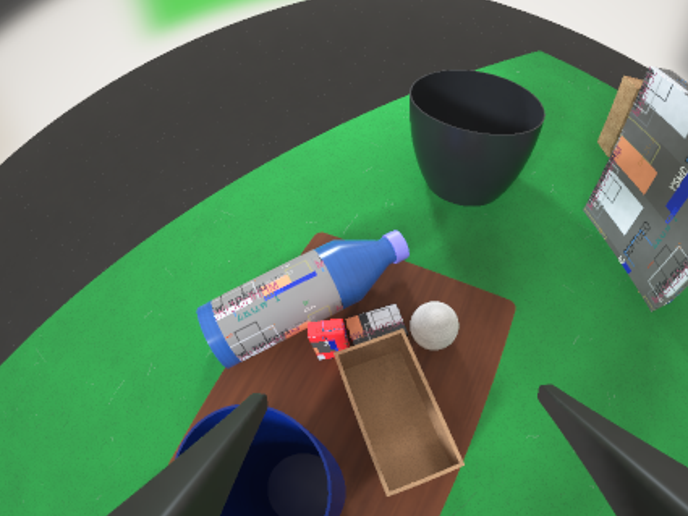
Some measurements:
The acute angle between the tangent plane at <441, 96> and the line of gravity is 4°.
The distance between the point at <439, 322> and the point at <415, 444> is 0.103 metres.
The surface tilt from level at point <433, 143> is 86°.
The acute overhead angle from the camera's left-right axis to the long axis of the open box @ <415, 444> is 73°.
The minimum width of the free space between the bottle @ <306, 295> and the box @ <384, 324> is 0.009 metres.
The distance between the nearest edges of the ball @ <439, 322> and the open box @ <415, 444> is 0.009 metres.
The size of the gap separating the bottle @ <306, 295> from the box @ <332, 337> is 0.010 metres.
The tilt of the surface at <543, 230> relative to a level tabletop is 0°.
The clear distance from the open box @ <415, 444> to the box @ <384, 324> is 0.007 metres.
